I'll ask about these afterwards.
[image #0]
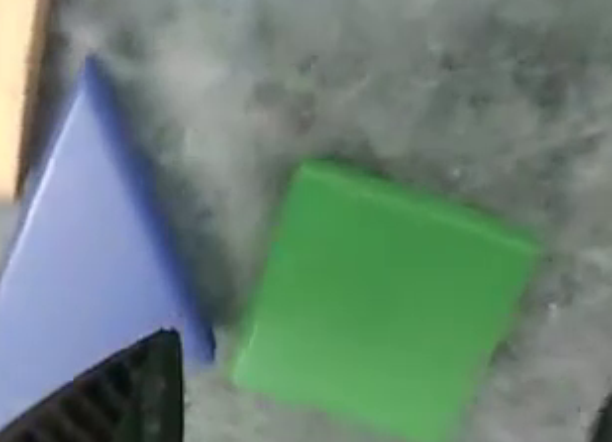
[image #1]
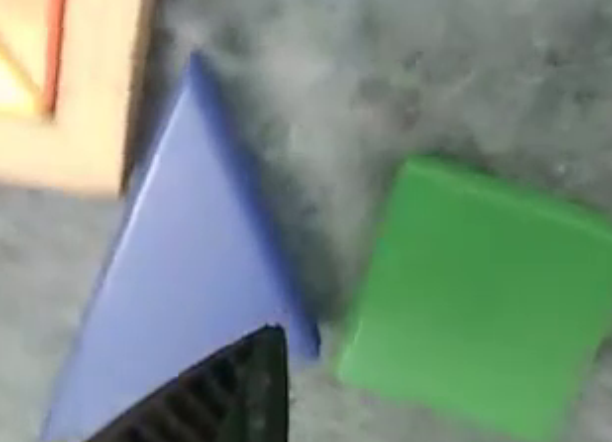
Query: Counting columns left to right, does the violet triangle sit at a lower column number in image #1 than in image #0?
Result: no
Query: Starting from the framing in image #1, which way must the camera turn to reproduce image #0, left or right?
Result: right
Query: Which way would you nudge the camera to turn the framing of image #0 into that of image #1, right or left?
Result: left
